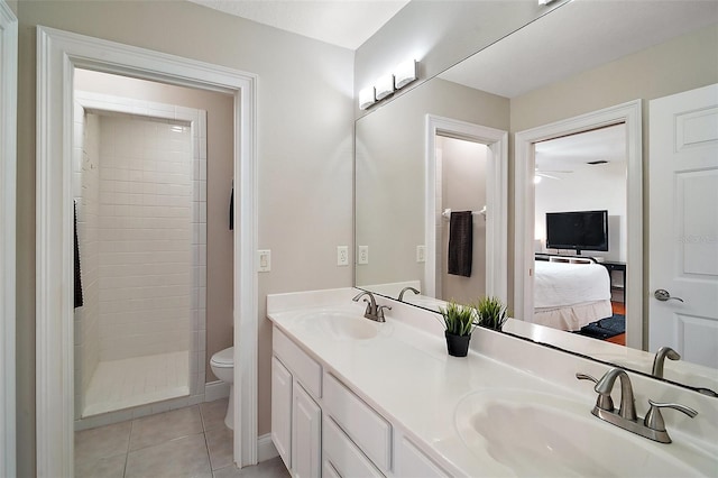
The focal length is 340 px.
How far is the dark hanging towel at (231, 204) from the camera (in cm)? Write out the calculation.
Opposite edges: (231, 184), (231, 230)
True span: about 36.0 cm
Apparent span = 230 - 184 = 46 px
Depth = focal length * true span / apparent span = 340 * 36.0 / 46 = 266.1 cm
